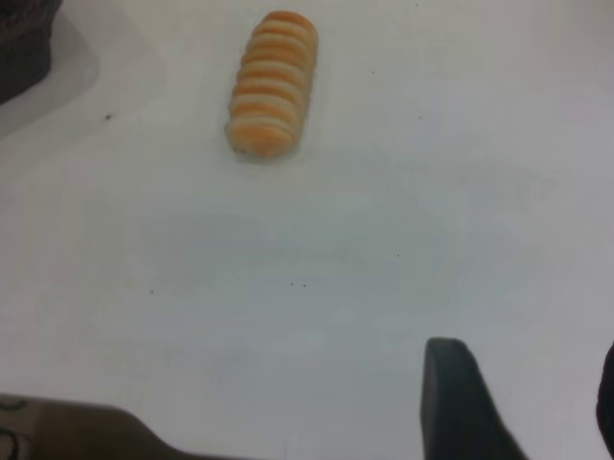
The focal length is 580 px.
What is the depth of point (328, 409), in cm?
40.2
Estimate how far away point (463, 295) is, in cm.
43.9
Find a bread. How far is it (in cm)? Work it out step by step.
Pixel: (272, 81)
Edges: (237, 75), (310, 94)
Apparent size = √((310 - 237)² + (94 - 75)²) = 75 px
True size ≈ 6.4 cm
Distance = focal length · true size / apparent size = 580 · 6.4 / 75 = 49.5 cm
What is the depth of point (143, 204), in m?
0.472
